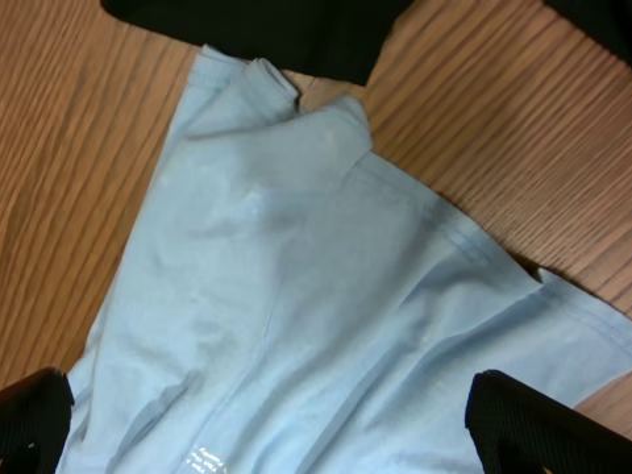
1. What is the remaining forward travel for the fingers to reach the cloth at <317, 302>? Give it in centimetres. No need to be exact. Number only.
15
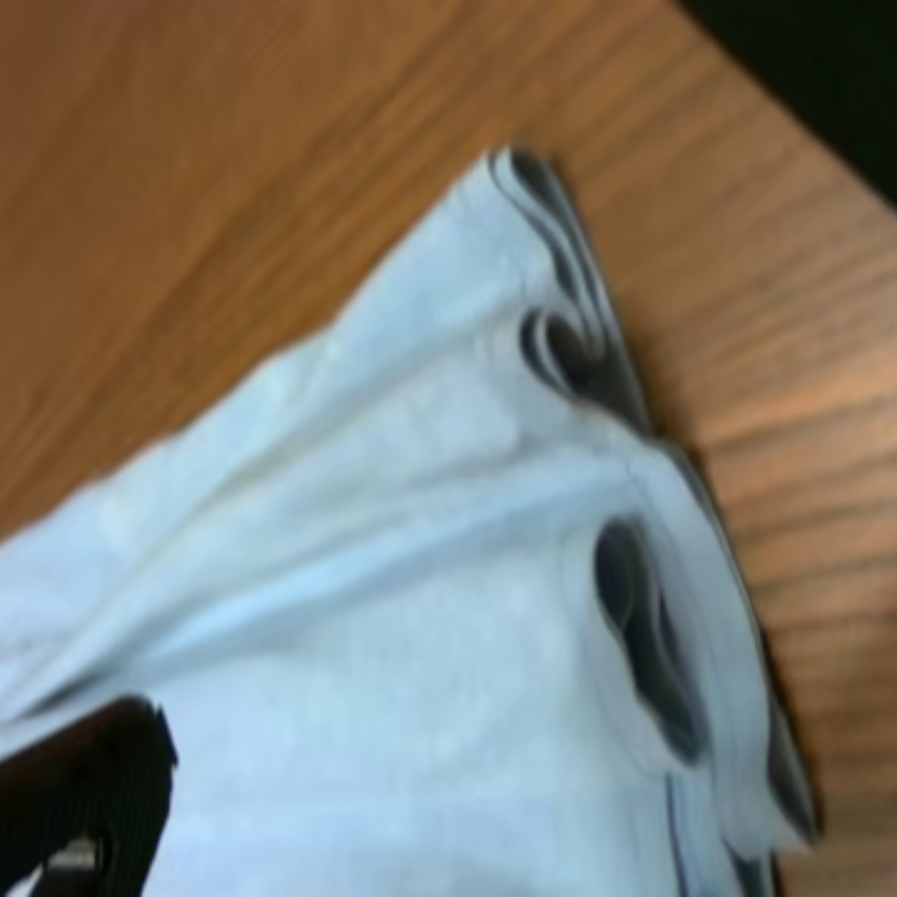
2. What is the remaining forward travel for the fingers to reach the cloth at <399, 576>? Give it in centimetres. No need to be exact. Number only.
10
